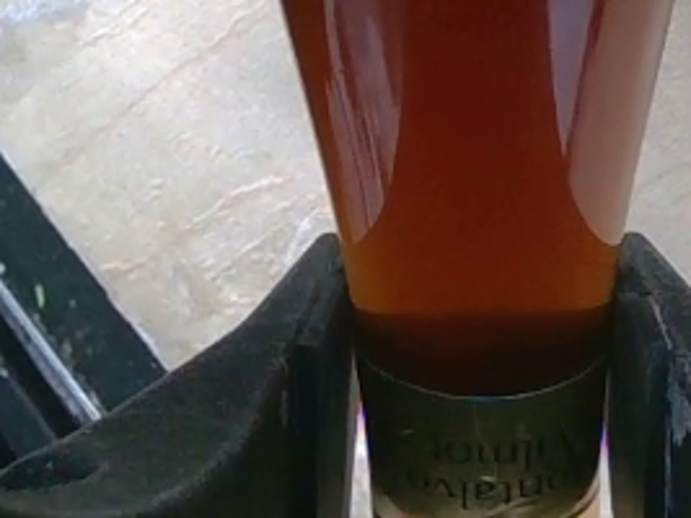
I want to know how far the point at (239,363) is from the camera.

10 cm

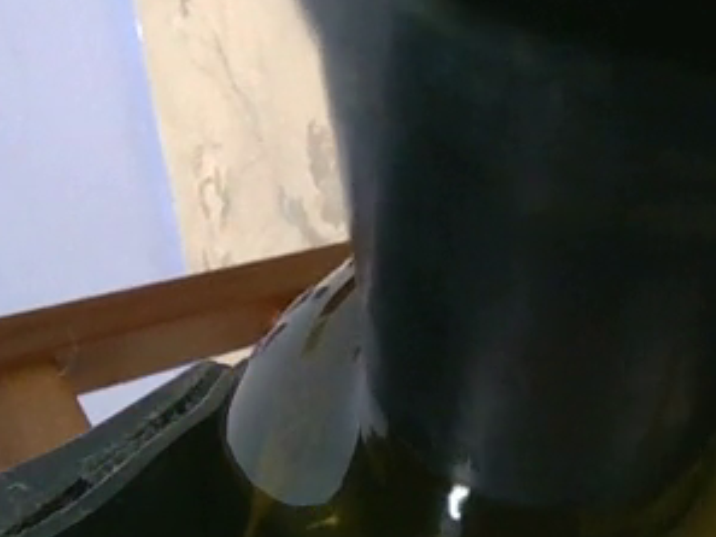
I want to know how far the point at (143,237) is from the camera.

75 cm

